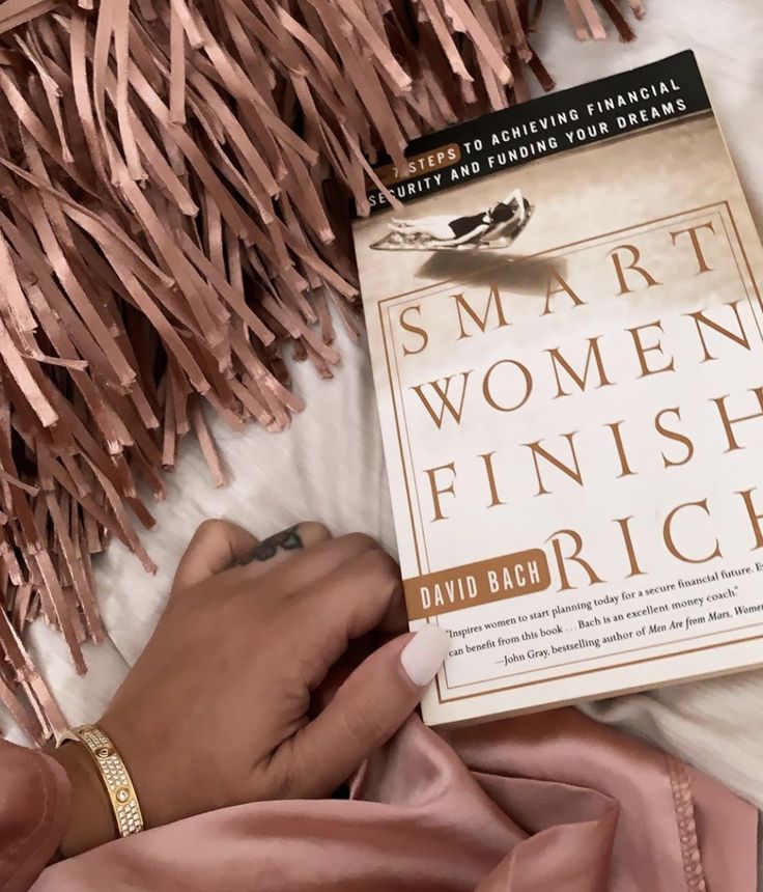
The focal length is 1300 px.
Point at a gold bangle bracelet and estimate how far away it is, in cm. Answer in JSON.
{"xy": [110, 776], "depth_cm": 47.5}
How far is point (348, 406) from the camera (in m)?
0.54
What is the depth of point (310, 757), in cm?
47.2
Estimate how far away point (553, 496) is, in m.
0.47
